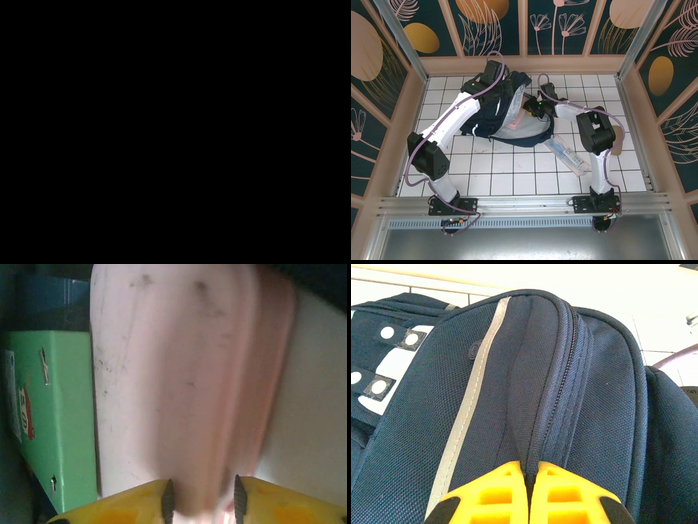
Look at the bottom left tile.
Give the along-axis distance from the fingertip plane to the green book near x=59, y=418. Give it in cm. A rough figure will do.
3 centimetres

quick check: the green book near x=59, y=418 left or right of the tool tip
left

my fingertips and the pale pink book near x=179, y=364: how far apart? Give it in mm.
45 millimetres

